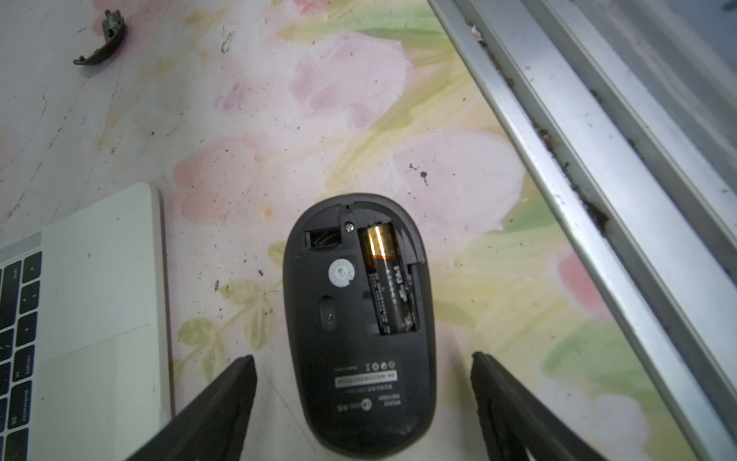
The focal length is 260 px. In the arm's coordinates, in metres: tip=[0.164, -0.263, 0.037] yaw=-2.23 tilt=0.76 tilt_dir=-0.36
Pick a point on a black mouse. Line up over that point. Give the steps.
Black mouse: pixel (354, 319)
Spot straight below the gripper: (364, 370)
Offset right in the picture ≈ -0.003 m
Offset up in the picture ≈ 0.017 m
Picture right, in the arm's axes = (cos(yaw), sin(yaw)) = (cos(-2.23), sin(-2.23)) = (-0.612, -0.790)
Picture up, in the arm's axes = (-sin(yaw), cos(yaw)) = (0.790, -0.612)
Move = offset right * picture right + offset up * picture up = -0.003 * (-0.612, -0.790) + 0.017 * (0.790, -0.612) = (0.015, -0.008) m
New position = tip + move = (0.164, -0.263) + (0.015, -0.008) = (0.179, -0.271) m
Length of the move = sqrt(0.015^2 + (-0.008)^2) = 0.017 m
Lined up to begin with (within 0.02 m)? 0.017 < 0.02, so yes
